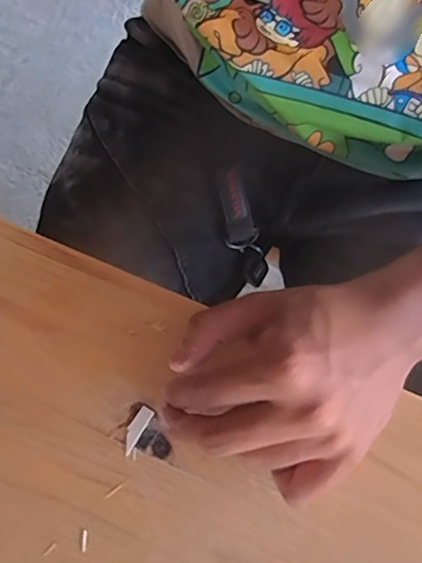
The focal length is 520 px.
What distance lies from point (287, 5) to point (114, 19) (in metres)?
1.16

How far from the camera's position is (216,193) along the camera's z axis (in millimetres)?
447

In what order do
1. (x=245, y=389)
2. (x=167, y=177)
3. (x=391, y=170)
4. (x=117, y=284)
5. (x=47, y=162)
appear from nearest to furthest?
1. (x=245, y=389)
2. (x=117, y=284)
3. (x=391, y=170)
4. (x=167, y=177)
5. (x=47, y=162)

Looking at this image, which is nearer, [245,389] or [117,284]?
[245,389]

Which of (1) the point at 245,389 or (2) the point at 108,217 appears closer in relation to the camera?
(1) the point at 245,389

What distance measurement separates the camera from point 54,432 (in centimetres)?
32.6

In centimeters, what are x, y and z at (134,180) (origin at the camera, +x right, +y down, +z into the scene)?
(-6.4, -8.5, 43.5)

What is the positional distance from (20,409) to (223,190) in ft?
0.77

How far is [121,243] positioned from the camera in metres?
0.43

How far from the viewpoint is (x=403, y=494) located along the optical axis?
1.028 feet

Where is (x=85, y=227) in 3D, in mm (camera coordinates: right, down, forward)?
(-105, -46, 440)

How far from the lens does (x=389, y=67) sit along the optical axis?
1.021 ft

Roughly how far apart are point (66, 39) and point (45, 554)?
1.27 metres

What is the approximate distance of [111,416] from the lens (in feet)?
1.08

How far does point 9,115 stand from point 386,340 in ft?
3.87

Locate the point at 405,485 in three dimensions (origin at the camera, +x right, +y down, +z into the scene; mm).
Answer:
(117, 121, 314)

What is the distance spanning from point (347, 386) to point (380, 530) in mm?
106

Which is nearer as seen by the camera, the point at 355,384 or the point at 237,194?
the point at 355,384

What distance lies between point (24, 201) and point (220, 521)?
1015mm

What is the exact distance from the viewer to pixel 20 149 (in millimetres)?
1208

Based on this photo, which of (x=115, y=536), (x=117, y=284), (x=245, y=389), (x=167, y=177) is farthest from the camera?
(x=167, y=177)

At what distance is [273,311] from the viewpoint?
289 mm

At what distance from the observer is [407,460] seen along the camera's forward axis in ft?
1.04
